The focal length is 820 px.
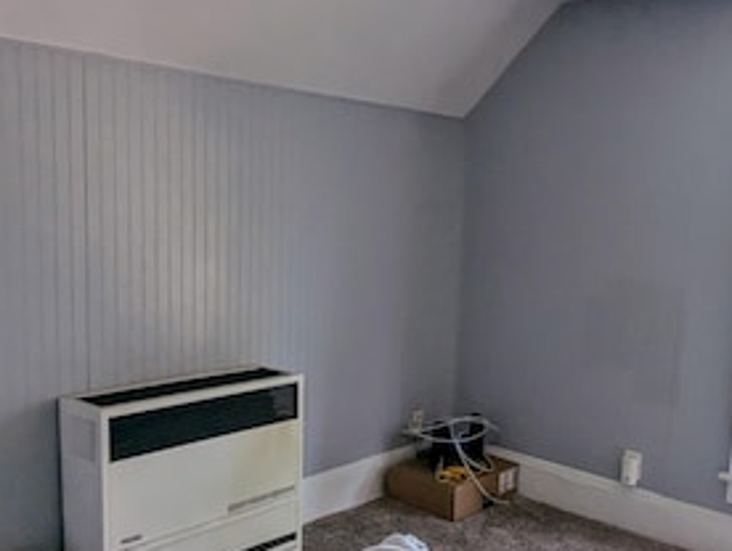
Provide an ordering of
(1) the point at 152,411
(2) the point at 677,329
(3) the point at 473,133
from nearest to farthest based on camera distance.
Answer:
(1) the point at 152,411
(2) the point at 677,329
(3) the point at 473,133

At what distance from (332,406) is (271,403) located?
2.08ft

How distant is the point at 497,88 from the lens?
154 inches

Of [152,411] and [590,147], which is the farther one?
[590,147]

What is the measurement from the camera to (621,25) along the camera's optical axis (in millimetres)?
3431

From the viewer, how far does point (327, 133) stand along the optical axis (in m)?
3.55

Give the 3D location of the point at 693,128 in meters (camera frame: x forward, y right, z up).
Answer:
(3.23, 1.35, 0.60)

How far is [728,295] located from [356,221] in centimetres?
162

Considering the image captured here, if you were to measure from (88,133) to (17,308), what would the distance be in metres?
0.61

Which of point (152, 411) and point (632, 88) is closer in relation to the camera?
point (152, 411)

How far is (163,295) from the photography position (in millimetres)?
3081

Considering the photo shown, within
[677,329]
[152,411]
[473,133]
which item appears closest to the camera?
[152,411]

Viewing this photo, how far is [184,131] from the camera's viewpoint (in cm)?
308

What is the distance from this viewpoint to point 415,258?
3.96 metres

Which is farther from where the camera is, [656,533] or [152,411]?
[656,533]

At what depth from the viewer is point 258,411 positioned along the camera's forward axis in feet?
10.1

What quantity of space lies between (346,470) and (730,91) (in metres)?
2.31

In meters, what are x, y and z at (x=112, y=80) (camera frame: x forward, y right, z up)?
(2.86, -0.82, 0.64)

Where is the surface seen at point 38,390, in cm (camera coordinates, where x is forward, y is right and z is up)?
(279, -104, -38)

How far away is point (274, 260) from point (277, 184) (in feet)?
1.03

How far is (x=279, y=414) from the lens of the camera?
3.14 meters

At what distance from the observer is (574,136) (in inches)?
142

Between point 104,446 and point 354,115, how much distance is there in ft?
5.78
